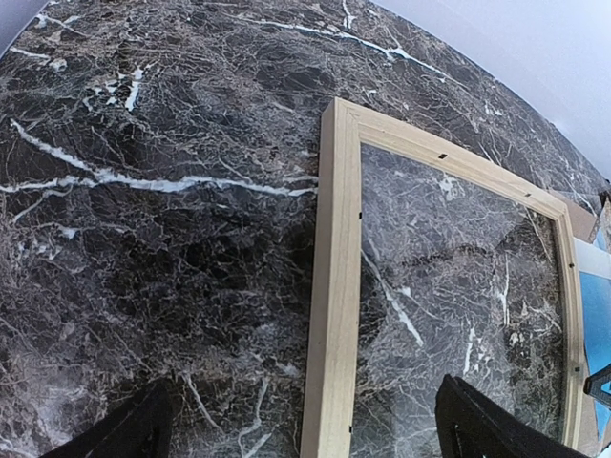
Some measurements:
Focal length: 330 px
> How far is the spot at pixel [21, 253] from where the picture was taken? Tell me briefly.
Approximately 5.6 in.
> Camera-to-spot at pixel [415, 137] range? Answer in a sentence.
The depth is 9.2 in.
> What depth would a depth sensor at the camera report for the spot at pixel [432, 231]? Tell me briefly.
Close to 9.7 in.
